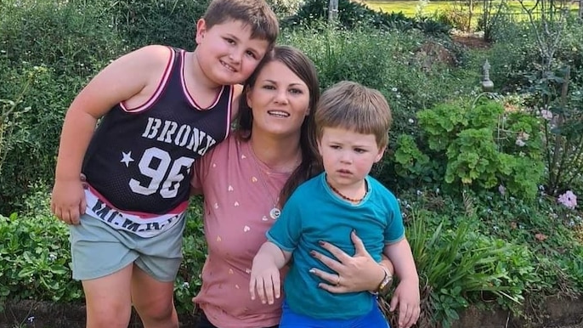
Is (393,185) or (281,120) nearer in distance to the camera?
(281,120)

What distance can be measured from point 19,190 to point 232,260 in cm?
272

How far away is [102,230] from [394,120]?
9.06 feet

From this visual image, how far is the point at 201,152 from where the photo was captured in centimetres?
221

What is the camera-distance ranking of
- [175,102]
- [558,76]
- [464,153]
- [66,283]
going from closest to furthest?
1. [175,102]
2. [66,283]
3. [464,153]
4. [558,76]

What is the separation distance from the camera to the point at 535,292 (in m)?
3.06

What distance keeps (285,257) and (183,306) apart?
93cm

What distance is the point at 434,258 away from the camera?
9.43ft

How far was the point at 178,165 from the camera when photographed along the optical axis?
2.16m

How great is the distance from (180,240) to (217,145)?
395mm

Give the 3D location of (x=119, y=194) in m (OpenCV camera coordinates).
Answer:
(-0.59, 0.10, 2.14)

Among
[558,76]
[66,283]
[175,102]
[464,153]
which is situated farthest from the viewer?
[558,76]

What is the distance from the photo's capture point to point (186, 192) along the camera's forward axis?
7.55ft

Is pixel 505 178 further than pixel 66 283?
Yes

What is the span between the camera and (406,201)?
3.90 metres

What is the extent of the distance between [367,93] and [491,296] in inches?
55.4

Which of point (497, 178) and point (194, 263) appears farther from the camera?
point (497, 178)

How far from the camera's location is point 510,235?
3.69 metres

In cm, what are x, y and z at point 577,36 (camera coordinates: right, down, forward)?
(356, -158, 780)

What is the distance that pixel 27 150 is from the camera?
4.37 m

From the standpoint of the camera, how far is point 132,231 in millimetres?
2179

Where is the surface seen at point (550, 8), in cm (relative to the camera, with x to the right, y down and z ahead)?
(227, -136, 548)

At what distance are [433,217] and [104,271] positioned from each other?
2088 millimetres
